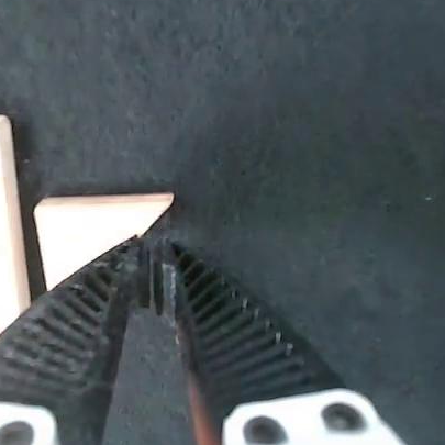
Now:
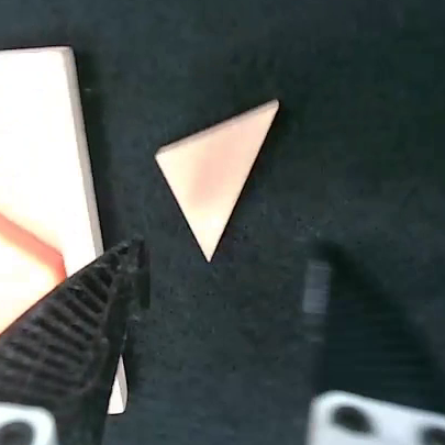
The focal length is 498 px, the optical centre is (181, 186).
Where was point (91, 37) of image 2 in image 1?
[32, 109]
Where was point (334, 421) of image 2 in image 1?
on the gripper
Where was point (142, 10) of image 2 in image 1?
[86, 87]
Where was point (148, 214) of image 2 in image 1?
hidden
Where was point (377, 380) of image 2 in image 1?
on the gripper
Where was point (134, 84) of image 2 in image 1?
[74, 158]
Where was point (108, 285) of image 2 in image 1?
on the gripper
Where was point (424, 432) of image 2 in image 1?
on the gripper
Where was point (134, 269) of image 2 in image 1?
on the gripper
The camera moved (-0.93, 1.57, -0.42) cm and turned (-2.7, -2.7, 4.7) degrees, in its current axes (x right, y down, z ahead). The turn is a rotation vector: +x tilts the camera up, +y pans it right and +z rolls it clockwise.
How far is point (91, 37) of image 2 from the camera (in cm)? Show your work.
Same point in image 1: (32, 109)
Lens distortion: small
Corrected for the turn = (32, 109) rotated by (2.7, 2.7, -4.7) degrees = (49, 97)
Parallax in y = 97 - 37 = 60 px
Pixels from centre = 97 - 186 = -89 px
Depth = (focal length * move down - pixels from centre * move ahead) / parallax = (498 * 1.57 - (-89) * (-0.42)) / 60 = (781.86 - 37.38) / 60 = 744.48 / 60 = 12.4 cm
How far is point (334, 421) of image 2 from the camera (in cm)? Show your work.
Same point in image 1: it moves with the camera, so can't triangulate
Depth by eye ≈ 7.5 cm
